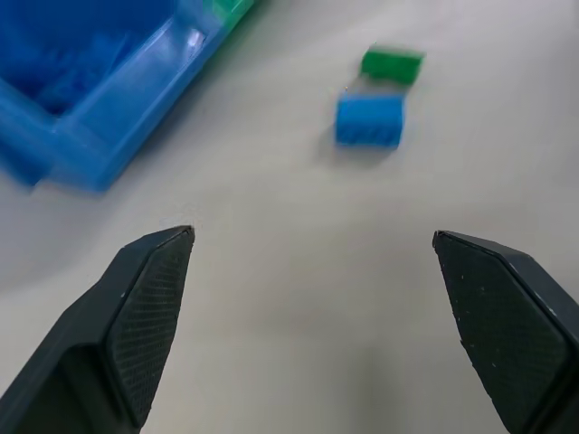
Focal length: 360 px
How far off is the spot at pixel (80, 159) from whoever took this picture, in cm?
15.1
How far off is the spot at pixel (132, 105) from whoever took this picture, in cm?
16.4
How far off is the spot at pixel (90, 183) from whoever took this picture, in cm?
15.9
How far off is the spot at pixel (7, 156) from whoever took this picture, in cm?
17.7
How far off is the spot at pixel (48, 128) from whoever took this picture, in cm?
14.4
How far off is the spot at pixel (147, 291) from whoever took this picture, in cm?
6.9
